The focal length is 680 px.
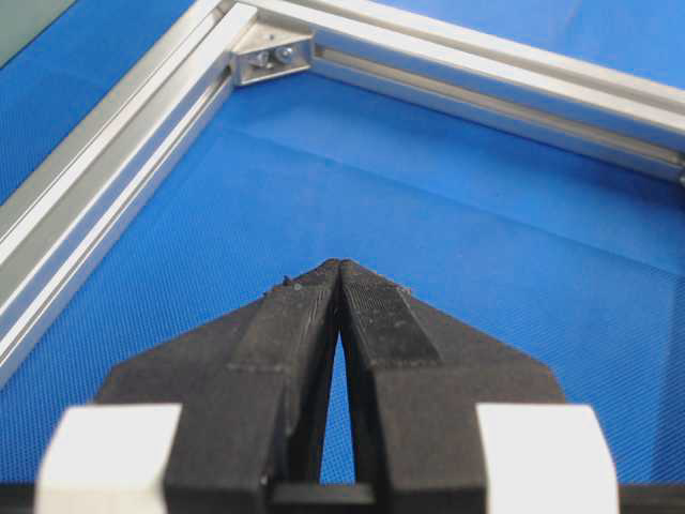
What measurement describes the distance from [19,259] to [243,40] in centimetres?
14.6

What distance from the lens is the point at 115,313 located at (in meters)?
0.25

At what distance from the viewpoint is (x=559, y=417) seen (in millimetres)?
68

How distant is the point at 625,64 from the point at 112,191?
0.887ft

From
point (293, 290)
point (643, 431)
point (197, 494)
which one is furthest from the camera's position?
point (643, 431)

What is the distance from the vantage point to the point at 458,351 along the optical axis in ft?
0.28

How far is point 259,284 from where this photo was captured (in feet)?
0.86

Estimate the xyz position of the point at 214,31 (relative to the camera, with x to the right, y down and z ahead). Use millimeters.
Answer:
(-53, -101, 313)

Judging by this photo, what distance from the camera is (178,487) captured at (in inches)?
2.39

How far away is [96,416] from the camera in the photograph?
6.8cm

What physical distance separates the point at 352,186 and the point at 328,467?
12.4 cm

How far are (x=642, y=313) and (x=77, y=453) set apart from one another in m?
0.24

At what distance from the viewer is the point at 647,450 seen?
228 mm

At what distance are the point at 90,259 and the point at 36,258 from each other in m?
0.03

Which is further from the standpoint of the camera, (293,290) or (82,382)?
(82,382)

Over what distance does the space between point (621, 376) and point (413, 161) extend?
0.408ft

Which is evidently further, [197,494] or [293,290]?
[293,290]

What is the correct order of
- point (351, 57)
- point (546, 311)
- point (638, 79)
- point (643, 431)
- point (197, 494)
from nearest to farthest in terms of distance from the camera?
point (197, 494), point (643, 431), point (546, 311), point (638, 79), point (351, 57)

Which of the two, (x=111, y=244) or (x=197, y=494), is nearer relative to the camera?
(x=197, y=494)

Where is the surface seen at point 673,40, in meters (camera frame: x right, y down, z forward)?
(0.191, -0.118, 0.376)

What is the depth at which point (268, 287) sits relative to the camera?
261 mm

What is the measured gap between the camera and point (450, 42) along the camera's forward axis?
0.31 meters

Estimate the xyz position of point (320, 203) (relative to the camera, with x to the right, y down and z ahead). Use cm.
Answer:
(-0.4, -2.0, 28.7)
